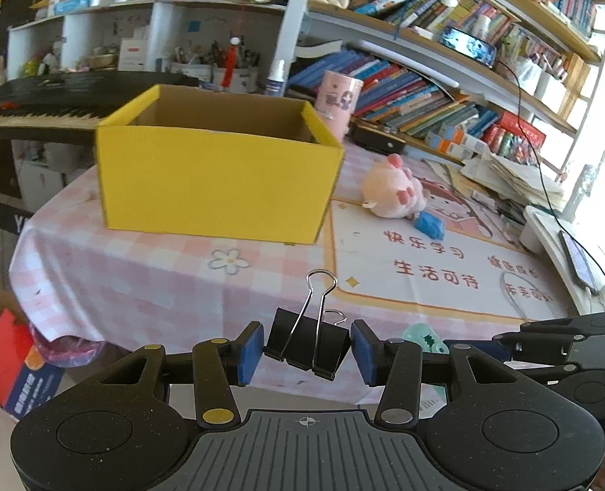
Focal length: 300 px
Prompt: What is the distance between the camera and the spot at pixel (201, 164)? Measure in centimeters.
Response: 26.2 centimeters

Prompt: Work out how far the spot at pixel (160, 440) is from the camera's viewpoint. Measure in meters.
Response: 0.048 meters

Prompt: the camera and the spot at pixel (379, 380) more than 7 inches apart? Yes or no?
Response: no

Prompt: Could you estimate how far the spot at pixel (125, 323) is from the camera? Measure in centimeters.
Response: 32.4 centimeters

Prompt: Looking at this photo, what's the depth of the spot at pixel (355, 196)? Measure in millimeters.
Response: 475 millimeters

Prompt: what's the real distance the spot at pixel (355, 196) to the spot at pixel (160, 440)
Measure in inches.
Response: 18.0 inches

